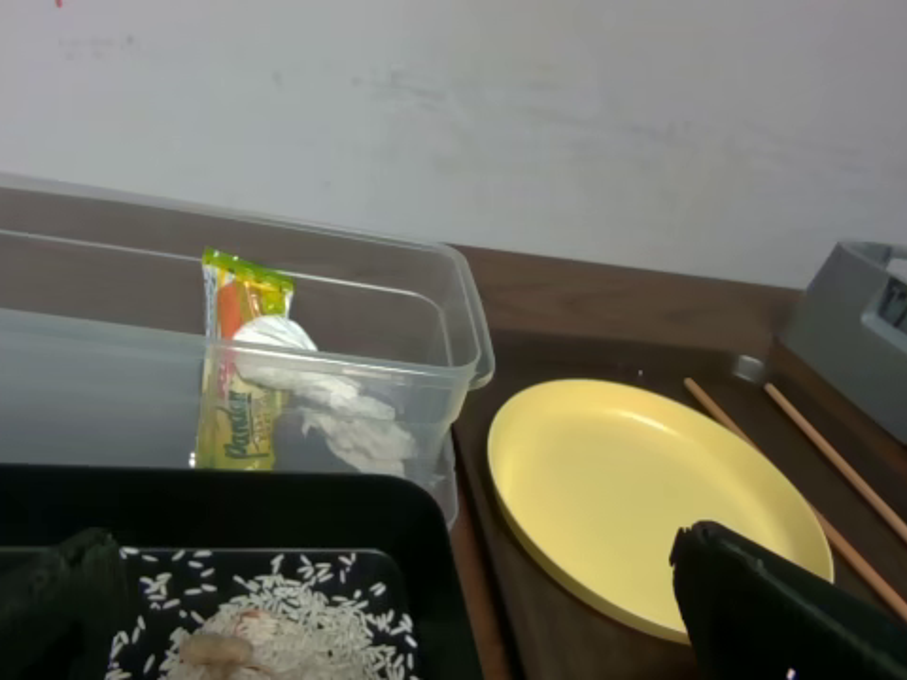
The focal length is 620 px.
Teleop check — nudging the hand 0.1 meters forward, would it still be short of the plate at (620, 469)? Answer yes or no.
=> Yes
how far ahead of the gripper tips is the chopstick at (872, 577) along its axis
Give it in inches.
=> 6.5
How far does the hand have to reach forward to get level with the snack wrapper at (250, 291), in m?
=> 0.249
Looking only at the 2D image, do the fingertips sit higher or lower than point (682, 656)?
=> Higher
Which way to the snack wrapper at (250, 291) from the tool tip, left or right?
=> left
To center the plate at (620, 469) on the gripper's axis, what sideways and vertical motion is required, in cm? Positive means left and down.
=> (-13.6, 15.9)
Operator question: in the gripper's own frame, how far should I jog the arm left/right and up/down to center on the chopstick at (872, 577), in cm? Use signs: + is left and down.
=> (-25.6, 18.4)
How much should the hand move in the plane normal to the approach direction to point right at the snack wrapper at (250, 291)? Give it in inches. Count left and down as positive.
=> (3.2, 2.1)
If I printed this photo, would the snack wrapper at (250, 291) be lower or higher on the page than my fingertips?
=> Higher
